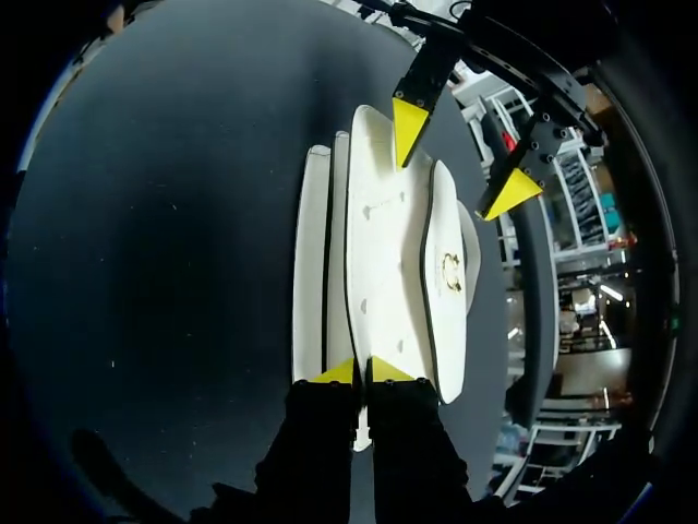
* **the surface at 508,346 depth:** 0.385 metres.
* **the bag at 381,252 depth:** 0.115 metres.
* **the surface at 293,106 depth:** 0.161 metres.
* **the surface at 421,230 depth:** 0.143 metres.
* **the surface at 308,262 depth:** 0.148 metres.
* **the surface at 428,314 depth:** 0.129 metres.
